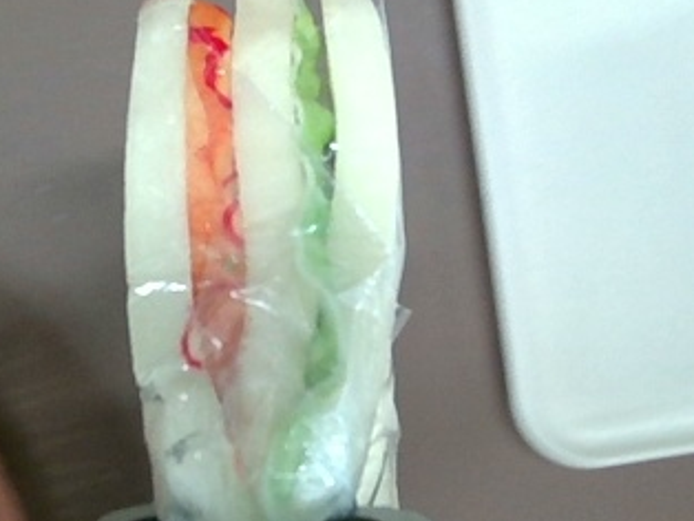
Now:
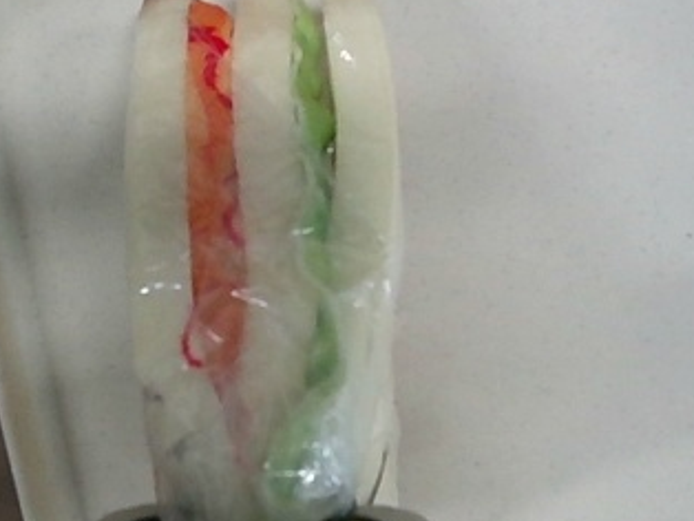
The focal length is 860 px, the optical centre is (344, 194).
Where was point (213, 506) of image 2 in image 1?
moved
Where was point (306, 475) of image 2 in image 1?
moved
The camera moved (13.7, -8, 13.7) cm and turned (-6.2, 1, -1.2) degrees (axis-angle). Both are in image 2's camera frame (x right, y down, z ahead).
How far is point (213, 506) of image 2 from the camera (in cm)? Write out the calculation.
Same point in image 1: it moved, so can't triangulate
Estimated depth ~ 12.1 cm
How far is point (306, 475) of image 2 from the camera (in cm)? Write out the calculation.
Same point in image 1: it moved, so can't triangulate
Estimated depth ~ 12.5 cm
